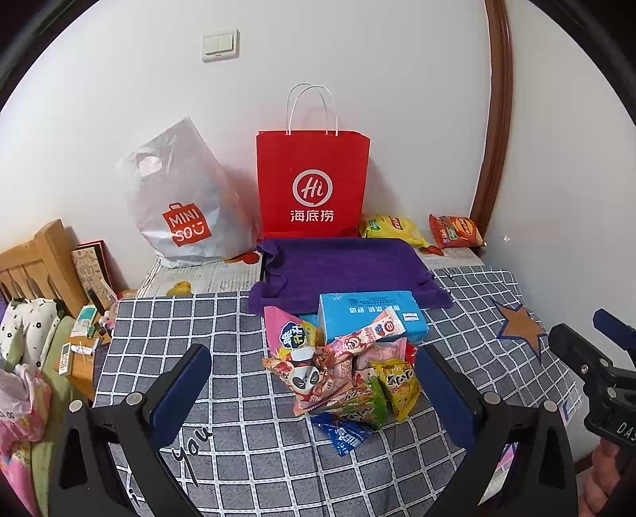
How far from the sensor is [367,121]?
20.36 inches

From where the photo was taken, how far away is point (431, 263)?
0.564m

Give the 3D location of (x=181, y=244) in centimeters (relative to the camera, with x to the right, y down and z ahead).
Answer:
(-28.7, -6.8, 47.4)

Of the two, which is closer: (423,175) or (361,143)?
(361,143)

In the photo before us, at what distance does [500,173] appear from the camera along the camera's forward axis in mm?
562

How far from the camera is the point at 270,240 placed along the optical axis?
54.3cm

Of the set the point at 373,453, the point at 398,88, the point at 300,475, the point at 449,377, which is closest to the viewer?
the point at 449,377

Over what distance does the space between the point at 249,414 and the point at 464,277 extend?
53.9 centimetres

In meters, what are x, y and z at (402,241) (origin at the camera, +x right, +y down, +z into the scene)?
(0.220, -0.084, 0.570)

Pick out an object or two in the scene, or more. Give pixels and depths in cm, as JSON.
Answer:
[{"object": "light blue box", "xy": [372, 316], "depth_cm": 34.0}, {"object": "red paper bag", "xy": [312, 179], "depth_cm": 48.1}, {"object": "orange chip bag", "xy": [455, 231], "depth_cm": 63.7}, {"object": "purple tray-like cloth", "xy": [344, 271], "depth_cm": 51.7}, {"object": "yellow chip bag", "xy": [392, 229], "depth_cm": 60.5}, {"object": "grey MINISO bag", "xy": [183, 215], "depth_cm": 43.8}]

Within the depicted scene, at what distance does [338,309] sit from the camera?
1.151 feet

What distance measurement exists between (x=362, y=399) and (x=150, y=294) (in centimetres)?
45.2

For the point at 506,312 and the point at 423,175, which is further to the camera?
the point at 423,175

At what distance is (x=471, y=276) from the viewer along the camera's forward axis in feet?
1.708

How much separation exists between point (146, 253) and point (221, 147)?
0.420m

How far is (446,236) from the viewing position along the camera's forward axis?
2.058 feet

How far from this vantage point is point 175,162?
0.344 meters

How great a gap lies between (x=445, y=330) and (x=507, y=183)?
56.3 cm
